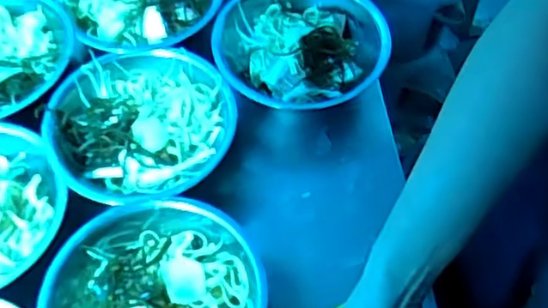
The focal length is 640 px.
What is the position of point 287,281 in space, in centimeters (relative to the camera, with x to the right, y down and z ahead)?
(1.3, 12.3, 61.3)

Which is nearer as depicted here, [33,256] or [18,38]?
[33,256]

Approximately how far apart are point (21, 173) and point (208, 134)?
7.50 inches

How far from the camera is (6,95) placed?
2.209 ft

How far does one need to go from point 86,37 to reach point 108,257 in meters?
0.249

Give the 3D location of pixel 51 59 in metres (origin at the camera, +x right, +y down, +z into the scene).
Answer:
(-0.244, -0.104, 0.715)

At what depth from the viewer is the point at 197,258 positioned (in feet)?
1.885

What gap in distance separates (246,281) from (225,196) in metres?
0.119

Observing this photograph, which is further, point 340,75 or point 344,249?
point 340,75

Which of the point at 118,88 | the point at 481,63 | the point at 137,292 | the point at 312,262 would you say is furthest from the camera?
the point at 118,88

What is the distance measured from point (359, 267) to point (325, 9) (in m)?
0.299

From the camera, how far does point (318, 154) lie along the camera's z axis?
0.679 m

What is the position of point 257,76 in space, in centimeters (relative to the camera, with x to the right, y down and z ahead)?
(-1.8, -8.3, 69.6)

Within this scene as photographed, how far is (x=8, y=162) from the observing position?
25.67 inches

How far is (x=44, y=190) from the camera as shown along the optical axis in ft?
2.127

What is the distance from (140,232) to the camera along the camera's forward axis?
59.9 cm

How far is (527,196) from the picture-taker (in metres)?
0.447

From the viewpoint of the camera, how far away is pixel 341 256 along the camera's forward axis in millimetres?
622

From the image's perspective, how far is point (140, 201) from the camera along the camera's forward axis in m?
0.593

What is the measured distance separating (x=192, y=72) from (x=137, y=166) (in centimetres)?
12.0

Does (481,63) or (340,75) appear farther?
(340,75)

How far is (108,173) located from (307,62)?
236 mm

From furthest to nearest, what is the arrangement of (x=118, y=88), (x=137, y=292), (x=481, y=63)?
(x=118, y=88) → (x=137, y=292) → (x=481, y=63)
